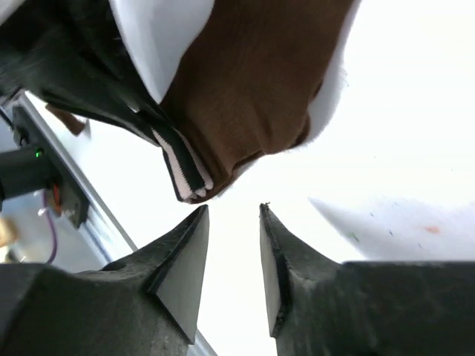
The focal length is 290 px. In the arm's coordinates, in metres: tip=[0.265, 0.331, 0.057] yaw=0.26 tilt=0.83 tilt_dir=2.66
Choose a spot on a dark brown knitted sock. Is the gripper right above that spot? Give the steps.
Dark brown knitted sock: at (246, 83)
Spot straight below the gripper: (281, 186)
Gap right in the image ≈ -0.020 m
Gap up in the image ≈ 0.061 m
Image right, in the arm's axes = (cos(yaw), sin(yaw)) = (cos(0.26), sin(0.26)) = (0.966, 0.257)
Image up, in the arm's axes = (-sin(yaw), cos(yaw)) = (-0.257, 0.966)
Move = gap right × image right + gap up × image up = -0.020 × (0.966, 0.257) + 0.061 × (-0.257, 0.966) = (-0.035, 0.054) m
Goal = tip + move = (0.265, 0.331) + (-0.035, 0.054) = (0.230, 0.385) m
Length of the move = √((-0.035)² + 0.054²) = 0.064 m
Lined up (within 0.02 m)? 0.064 ≥ 0.02, so no
